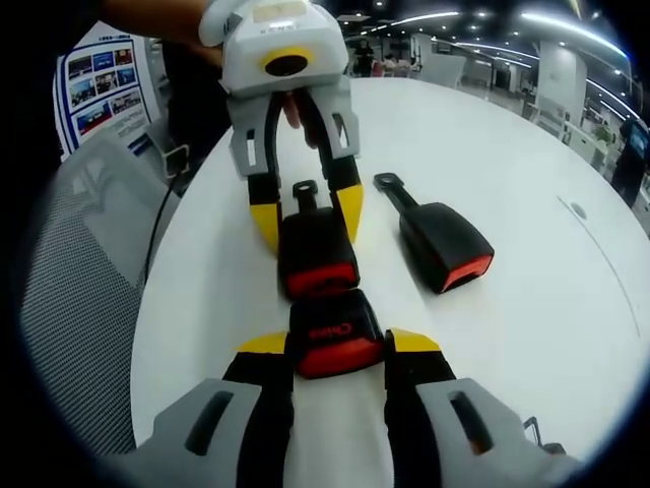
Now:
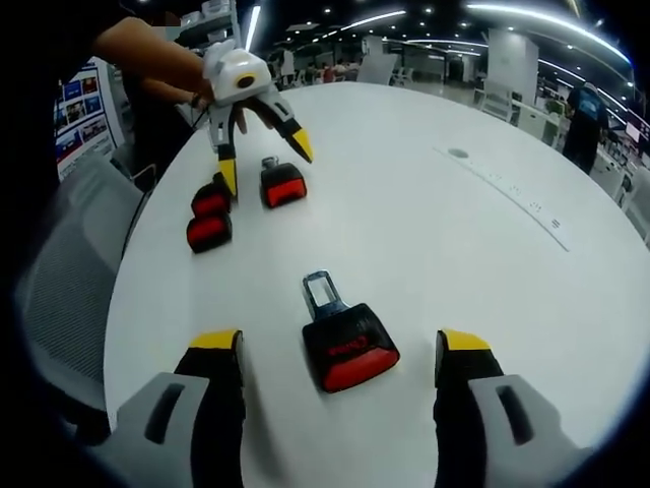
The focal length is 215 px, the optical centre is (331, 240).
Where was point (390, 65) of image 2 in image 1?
[457, 68]
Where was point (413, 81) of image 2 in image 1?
[461, 85]
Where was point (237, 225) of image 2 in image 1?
[380, 320]
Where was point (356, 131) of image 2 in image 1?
[474, 152]
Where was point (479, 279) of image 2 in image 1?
out of view
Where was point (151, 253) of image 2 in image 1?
[193, 332]
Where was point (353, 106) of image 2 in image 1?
[444, 111]
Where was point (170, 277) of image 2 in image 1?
hidden
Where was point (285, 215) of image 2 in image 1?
[462, 308]
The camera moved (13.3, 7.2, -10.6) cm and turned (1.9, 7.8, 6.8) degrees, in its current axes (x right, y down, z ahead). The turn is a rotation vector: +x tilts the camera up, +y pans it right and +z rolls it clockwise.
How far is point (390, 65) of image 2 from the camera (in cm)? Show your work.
Match in image 1: (457, 68)
Lens distortion: too large to triangulate
Estimated depth ~ 108.7 cm
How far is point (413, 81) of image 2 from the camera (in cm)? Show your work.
Match in image 1: (461, 85)
Lens distortion: too large to triangulate
Estimated depth ~ 413.6 cm
